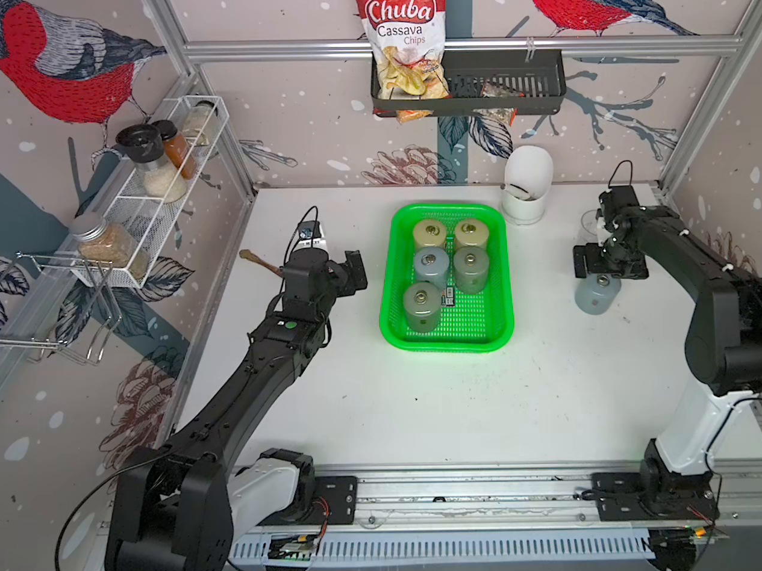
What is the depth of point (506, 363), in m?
0.905
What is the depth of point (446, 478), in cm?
77.6
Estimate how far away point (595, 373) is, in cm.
89.9
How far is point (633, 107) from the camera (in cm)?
112.4
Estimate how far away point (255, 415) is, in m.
0.498
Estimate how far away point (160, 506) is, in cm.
44.2
